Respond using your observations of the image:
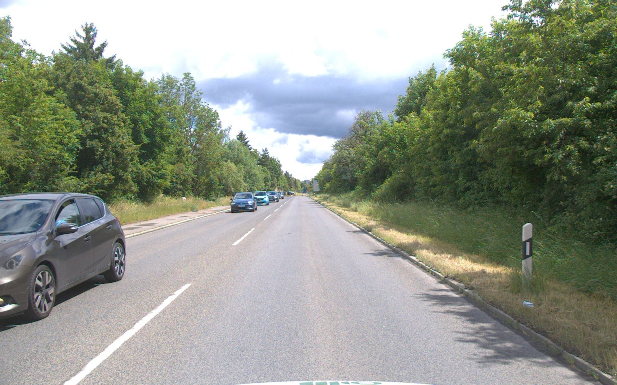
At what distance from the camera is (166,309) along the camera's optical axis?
671 cm

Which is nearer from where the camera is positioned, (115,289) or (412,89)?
(115,289)

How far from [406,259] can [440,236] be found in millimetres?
5528

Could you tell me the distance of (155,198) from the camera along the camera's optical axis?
149 feet

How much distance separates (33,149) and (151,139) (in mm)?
11956

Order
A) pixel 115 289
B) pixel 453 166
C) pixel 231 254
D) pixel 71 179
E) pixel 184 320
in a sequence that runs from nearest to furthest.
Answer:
pixel 184 320 < pixel 115 289 < pixel 231 254 < pixel 453 166 < pixel 71 179

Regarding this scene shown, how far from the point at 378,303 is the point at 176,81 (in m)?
54.0

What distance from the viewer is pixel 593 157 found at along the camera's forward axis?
1150cm

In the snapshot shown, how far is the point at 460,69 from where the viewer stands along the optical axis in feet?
64.2

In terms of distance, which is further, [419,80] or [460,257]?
[419,80]

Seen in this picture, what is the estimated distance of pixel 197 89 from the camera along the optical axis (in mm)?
59875

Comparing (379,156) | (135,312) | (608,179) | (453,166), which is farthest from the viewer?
(379,156)

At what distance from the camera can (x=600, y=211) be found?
1096 cm

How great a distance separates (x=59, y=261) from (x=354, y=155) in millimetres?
51145

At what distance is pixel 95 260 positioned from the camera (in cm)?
773

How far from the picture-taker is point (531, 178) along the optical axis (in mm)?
14655

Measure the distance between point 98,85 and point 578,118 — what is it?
94.5 feet

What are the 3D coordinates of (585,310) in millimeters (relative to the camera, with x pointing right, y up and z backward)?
(3136, -1334, -5971)

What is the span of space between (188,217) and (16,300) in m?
26.0

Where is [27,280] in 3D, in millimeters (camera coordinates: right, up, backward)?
(-3524, -1075, -6386)

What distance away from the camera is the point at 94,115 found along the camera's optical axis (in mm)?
30684

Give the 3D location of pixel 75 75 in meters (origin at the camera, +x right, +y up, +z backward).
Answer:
(-14.66, 6.68, -31.94)

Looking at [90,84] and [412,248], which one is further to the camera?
[90,84]
